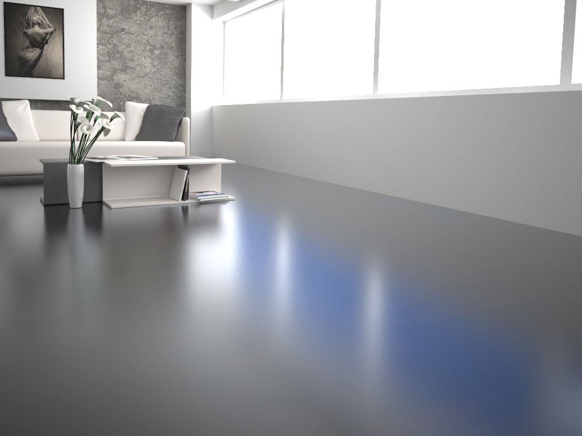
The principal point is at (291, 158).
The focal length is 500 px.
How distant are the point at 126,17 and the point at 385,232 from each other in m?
6.35

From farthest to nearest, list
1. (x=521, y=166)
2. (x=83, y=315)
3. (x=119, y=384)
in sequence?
1. (x=521, y=166)
2. (x=83, y=315)
3. (x=119, y=384)

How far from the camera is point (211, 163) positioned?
12.9ft

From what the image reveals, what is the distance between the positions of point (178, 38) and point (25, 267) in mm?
6620

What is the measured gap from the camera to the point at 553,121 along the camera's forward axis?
3135 millimetres

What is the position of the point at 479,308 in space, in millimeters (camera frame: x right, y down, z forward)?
(673, 537, 1783)

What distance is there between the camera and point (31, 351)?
1.39m

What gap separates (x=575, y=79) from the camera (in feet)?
10.7

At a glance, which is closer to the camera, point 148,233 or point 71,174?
point 148,233

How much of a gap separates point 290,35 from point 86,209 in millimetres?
3933

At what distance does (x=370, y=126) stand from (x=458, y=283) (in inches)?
109

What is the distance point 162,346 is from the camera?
143 cm

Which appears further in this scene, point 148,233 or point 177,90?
point 177,90

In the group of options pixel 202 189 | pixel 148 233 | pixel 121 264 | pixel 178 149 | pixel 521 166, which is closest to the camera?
pixel 121 264

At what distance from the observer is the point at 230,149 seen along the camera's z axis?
7.67 meters

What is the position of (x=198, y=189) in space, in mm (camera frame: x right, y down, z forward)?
(-773, 267, 4191)

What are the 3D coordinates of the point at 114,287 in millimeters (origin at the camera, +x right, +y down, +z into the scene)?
(-676, 497, 1918)

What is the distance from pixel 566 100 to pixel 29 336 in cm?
305

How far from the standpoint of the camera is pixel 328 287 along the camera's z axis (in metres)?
1.97

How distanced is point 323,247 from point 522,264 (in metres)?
0.96

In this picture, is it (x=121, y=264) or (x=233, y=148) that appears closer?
(x=121, y=264)

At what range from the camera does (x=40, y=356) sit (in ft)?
4.46

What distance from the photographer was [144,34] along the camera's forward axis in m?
7.98
